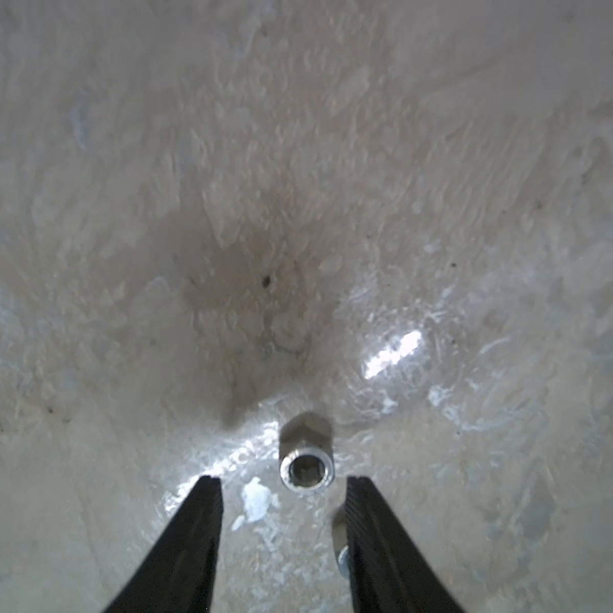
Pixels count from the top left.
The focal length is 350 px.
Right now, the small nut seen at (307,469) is 1.7 centimetres from the gripper tips.
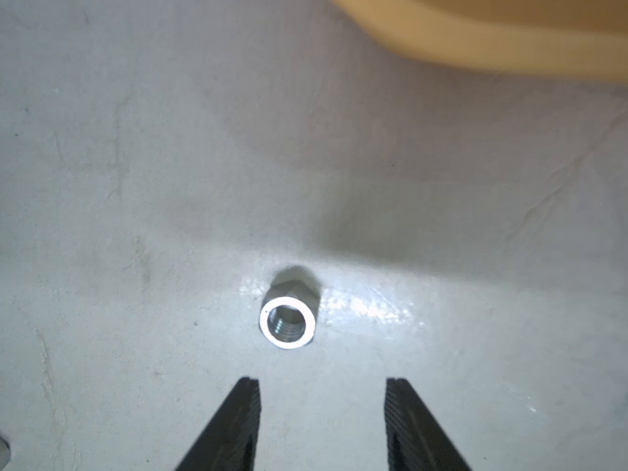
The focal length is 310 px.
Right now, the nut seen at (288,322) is 4.8 centimetres from the gripper tips.
